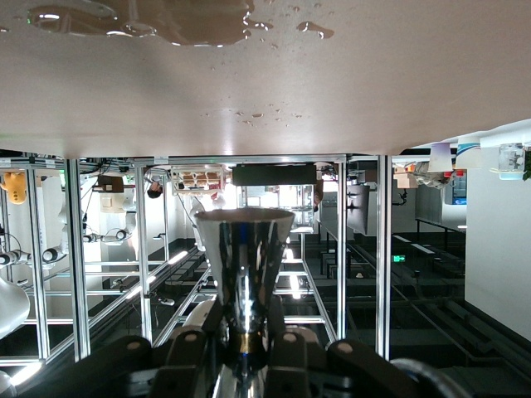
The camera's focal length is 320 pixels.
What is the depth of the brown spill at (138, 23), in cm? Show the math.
True span ≈ 14.4 cm
Opposite edges: (31, 23), (270, 23)
Span in pixels = 270 - 31 = 239 px
Depth = focal length · true span / span in pixels = 320 · 14.4 / 239 = 19.3 cm
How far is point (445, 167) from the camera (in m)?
0.998
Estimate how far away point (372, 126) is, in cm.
60.2
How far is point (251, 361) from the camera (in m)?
0.127
